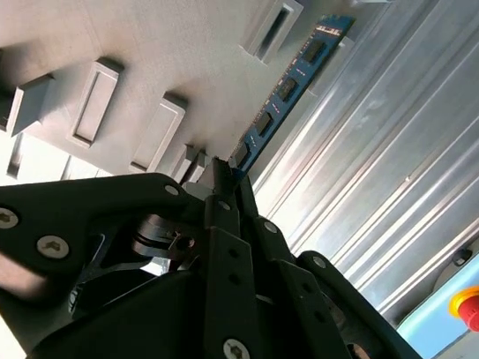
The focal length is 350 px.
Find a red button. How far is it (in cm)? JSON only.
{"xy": [471, 309], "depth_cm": 27.7}
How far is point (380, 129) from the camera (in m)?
0.252
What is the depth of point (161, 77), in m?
0.230
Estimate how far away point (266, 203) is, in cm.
28.5
